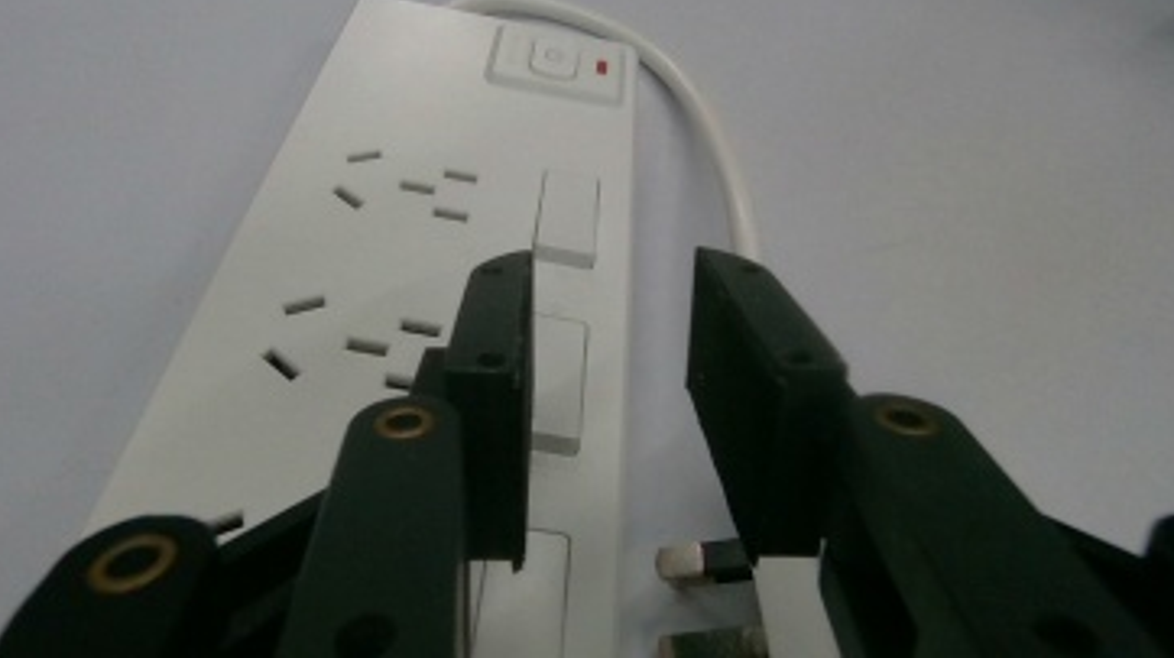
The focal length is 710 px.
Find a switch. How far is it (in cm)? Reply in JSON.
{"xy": [569, 212], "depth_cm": 16.5}
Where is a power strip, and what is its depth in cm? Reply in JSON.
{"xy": [452, 163], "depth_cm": 17.0}
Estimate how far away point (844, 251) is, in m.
0.21
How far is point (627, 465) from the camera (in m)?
0.15
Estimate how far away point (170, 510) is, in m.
0.11
